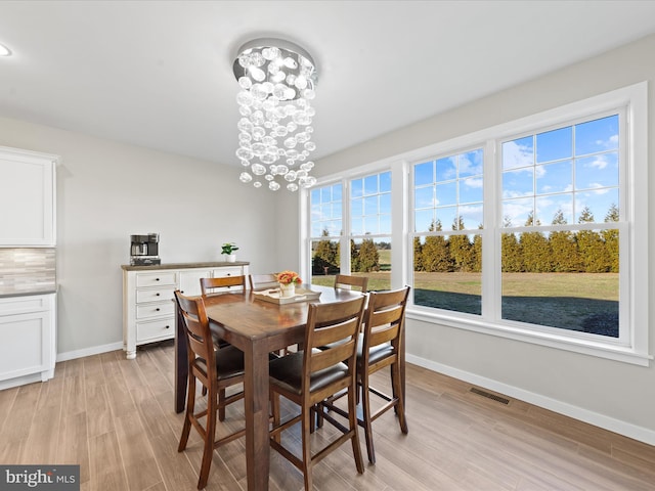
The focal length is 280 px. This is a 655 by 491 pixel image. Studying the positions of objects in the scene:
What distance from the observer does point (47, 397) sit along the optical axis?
249 centimetres

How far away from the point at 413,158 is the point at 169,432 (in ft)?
11.1

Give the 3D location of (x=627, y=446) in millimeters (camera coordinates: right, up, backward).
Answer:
(1980, -1326, -1866)

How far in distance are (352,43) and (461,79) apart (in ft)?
3.40

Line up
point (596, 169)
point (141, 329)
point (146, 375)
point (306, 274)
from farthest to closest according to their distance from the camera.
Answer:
1. point (306, 274)
2. point (141, 329)
3. point (146, 375)
4. point (596, 169)

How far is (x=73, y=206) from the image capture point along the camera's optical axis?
338cm

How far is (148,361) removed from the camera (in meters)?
3.29

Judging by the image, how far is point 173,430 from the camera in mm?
2049

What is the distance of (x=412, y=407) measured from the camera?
2340 millimetres

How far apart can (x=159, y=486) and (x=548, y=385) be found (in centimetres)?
282

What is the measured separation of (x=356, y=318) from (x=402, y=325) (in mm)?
552

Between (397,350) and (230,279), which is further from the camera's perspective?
(230,279)

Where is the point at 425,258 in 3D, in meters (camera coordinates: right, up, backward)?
(1.15, -0.15, -3.32)

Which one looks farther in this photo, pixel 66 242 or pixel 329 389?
pixel 66 242

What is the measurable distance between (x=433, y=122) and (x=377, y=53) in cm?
127

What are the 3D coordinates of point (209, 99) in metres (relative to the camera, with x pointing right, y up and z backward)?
(-1.12, 1.38, -2.67)

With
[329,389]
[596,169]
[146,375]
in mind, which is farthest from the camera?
[146,375]

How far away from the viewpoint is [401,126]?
129 inches

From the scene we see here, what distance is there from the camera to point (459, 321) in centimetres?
282

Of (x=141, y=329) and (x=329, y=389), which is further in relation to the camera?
(x=141, y=329)

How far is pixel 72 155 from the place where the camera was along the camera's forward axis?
11.0 feet

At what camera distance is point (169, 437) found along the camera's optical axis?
1.97 metres

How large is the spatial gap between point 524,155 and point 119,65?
3.45 meters
